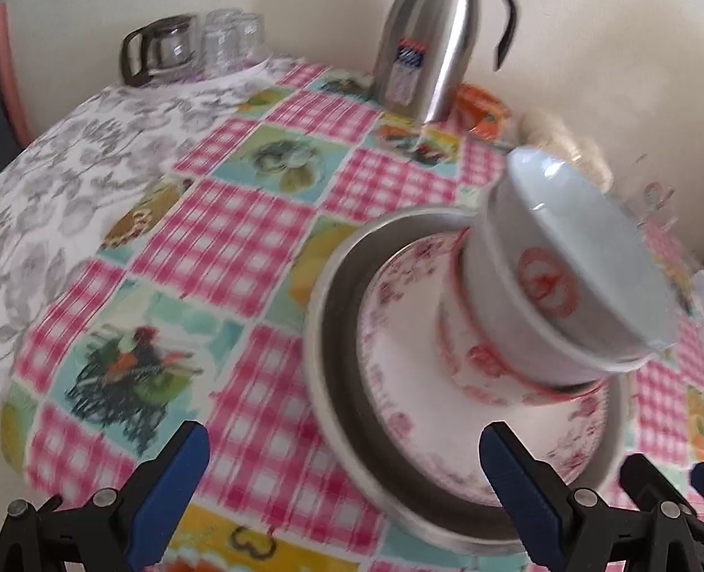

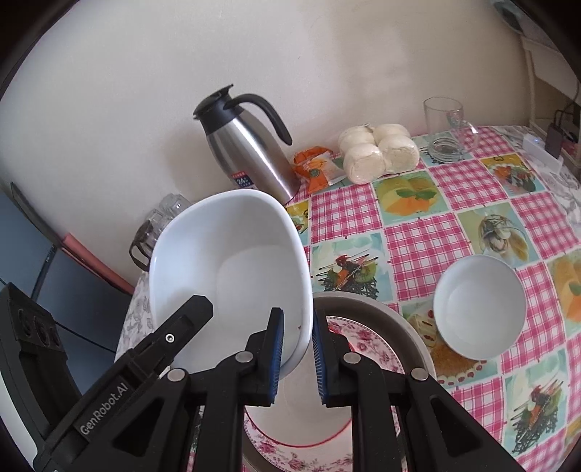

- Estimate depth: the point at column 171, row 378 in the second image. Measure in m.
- In camera coordinates, the point at column 171, row 378 in the second image has a depth of 0.060 m.
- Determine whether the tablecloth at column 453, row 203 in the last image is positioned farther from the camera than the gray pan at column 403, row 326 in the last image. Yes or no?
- yes
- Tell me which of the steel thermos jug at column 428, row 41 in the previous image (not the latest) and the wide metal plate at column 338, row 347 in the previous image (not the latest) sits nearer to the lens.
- Of the two, the steel thermos jug at column 428, row 41 in the previous image (not the latest) and the wide metal plate at column 338, row 347 in the previous image (not the latest), the one nearest the camera is the wide metal plate.
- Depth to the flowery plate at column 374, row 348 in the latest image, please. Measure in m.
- The depth of the flowery plate at column 374, row 348 in the latest image is 0.202 m.
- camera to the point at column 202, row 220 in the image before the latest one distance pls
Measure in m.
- Along the camera's viewing axis, the point at column 202, row 220 in the image before the latest one is 0.285 m out.
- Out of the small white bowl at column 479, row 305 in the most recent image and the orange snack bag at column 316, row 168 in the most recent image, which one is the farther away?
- In terms of distance to the camera, between the small white bowl at column 479, row 305 in the most recent image and the orange snack bag at column 316, row 168 in the most recent image the larger belongs to the orange snack bag.
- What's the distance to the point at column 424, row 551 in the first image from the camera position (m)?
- The range from the camera to the point at column 424, row 551 in the first image is 0.164 m.
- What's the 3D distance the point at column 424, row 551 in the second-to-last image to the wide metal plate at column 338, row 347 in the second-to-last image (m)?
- The segment joining the point at column 424, row 551 in the second-to-last image and the wide metal plate at column 338, row 347 in the second-to-last image has a length of 0.140 m.
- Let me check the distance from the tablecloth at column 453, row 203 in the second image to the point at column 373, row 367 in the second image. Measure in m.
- Measured point to point, the tablecloth at column 453, row 203 in the second image and the point at column 373, row 367 in the second image are 0.343 m apart.
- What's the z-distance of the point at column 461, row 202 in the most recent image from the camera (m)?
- The depth at the point at column 461, row 202 in the most recent image is 0.281 m.
